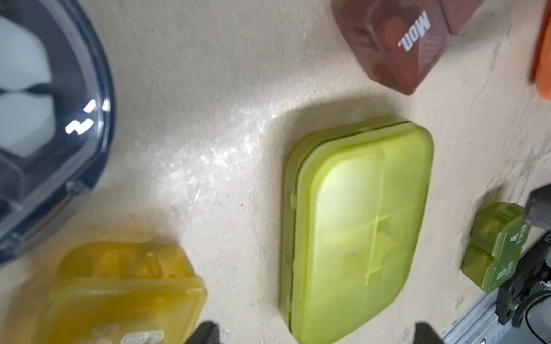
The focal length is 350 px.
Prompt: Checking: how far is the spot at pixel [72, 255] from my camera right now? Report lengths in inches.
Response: 4.2 inches

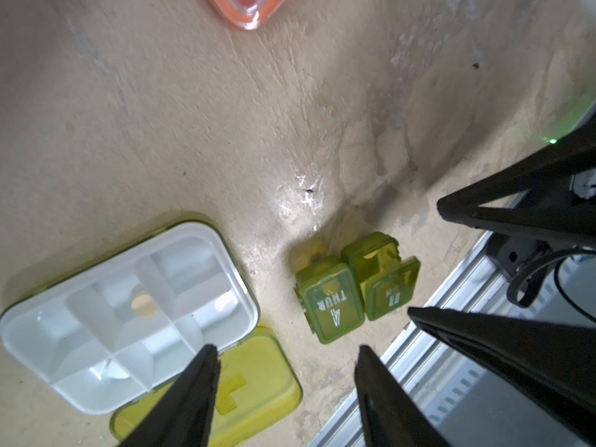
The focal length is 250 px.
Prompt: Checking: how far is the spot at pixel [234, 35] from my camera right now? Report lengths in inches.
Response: 3.9 inches

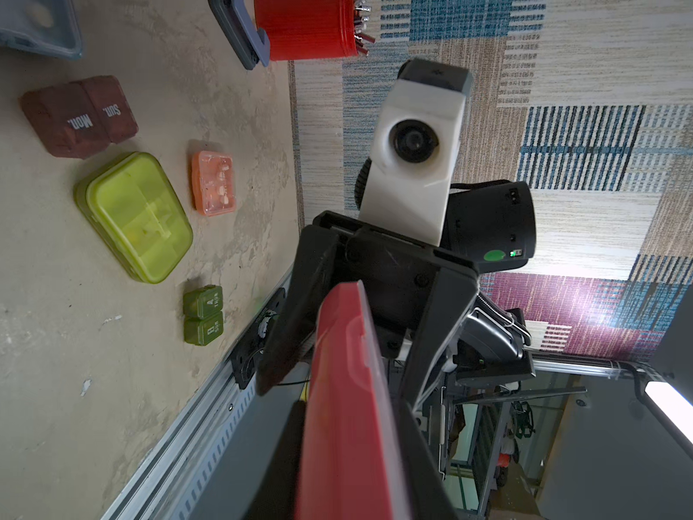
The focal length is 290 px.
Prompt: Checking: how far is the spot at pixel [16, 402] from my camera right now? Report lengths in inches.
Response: 7.4 inches

